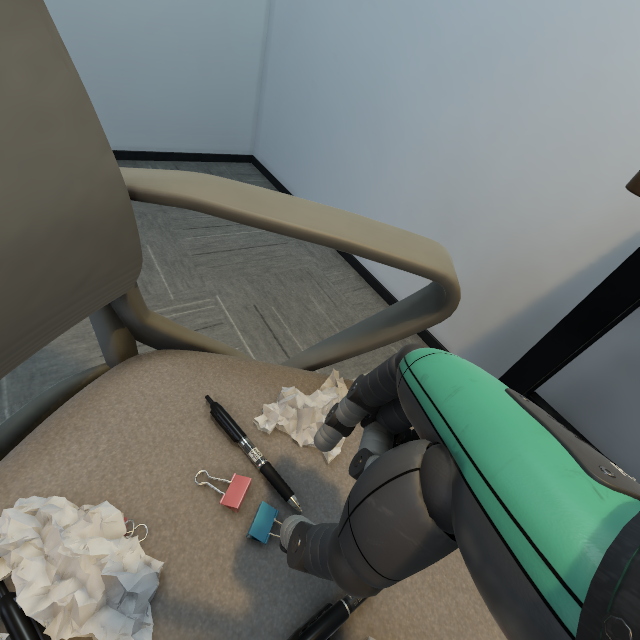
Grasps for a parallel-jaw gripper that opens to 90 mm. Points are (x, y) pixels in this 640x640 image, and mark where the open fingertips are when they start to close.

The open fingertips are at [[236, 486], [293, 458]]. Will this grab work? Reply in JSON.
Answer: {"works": false, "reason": "blocked"}

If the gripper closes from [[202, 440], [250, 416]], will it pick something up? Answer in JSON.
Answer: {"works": true}

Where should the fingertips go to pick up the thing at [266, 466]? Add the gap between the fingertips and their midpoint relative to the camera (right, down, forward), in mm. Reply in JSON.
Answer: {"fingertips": [[240, 463], [259, 438]], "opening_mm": 28, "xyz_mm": [-64, 121, 310]}

